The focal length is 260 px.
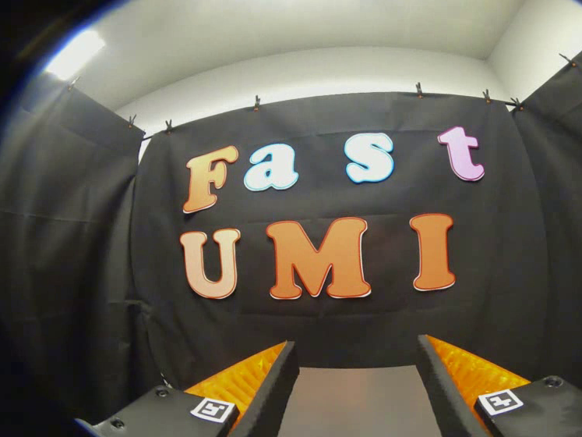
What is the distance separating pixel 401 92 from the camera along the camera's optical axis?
1.147 m

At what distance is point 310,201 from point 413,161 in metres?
0.482

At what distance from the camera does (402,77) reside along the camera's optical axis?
144.5cm

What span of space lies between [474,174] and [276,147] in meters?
0.922

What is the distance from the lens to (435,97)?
107.5 centimetres

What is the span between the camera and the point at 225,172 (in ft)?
4.027

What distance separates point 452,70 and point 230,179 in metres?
1.868

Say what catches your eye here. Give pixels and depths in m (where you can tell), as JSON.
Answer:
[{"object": "nearby booth wall", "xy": [550, 262], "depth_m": 0.643}, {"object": "washing machine", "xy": [359, 418]}]

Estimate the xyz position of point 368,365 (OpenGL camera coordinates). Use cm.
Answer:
(26.4, -64.0, -78.6)

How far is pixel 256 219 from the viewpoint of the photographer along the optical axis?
107.6cm

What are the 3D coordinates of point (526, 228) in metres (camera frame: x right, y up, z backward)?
(0.962, -0.020, -0.730)

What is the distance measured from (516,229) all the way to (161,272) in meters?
1.651

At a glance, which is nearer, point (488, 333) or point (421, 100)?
point (488, 333)

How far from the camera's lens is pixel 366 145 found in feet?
3.511

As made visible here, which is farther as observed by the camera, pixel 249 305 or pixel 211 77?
pixel 211 77

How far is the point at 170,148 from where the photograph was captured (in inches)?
56.49

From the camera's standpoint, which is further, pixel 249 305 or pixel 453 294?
pixel 249 305

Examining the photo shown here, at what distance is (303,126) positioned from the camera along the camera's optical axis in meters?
1.216
